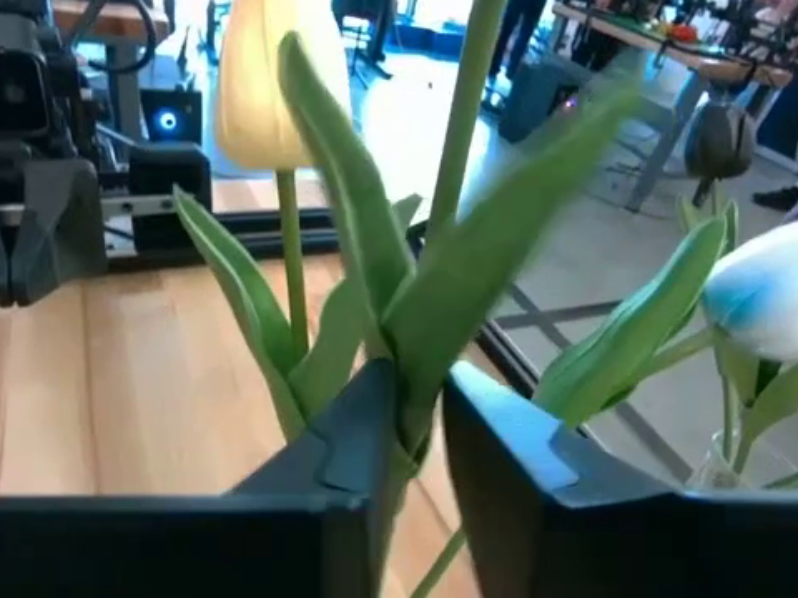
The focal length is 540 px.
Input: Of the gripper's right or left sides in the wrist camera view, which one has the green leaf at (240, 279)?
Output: left
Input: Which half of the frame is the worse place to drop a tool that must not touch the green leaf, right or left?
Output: left
